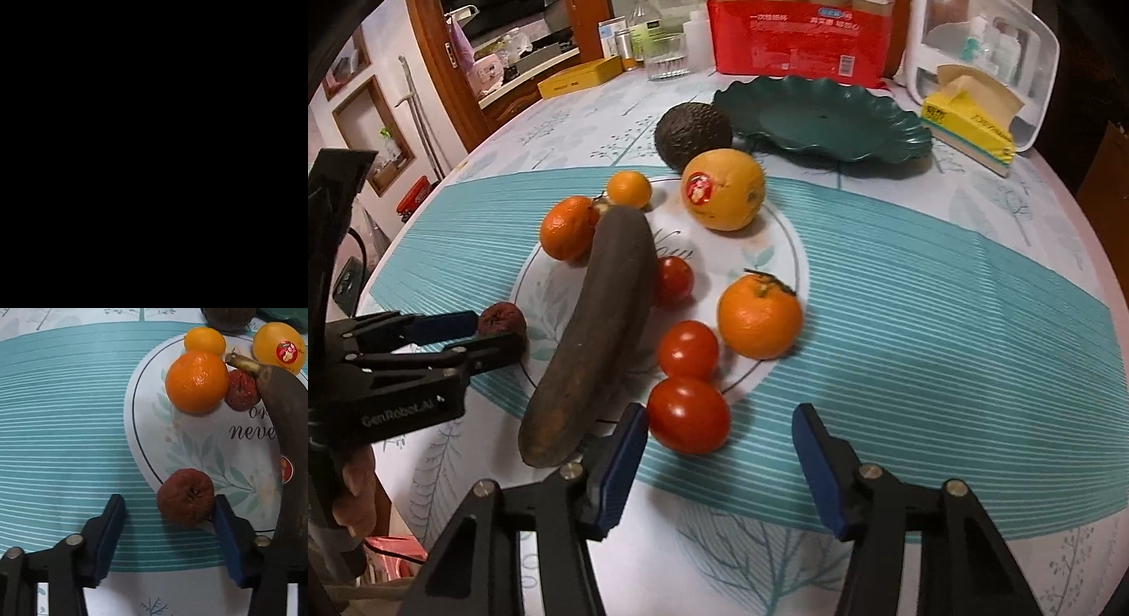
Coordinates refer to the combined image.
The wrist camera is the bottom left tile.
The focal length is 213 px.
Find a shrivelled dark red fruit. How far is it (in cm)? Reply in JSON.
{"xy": [186, 497], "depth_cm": 10.4}
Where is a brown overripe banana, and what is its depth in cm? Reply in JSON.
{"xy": [298, 447], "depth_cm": 11.1}
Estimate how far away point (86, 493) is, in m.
0.129
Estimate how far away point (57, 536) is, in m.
0.115
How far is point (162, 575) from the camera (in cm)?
11.2
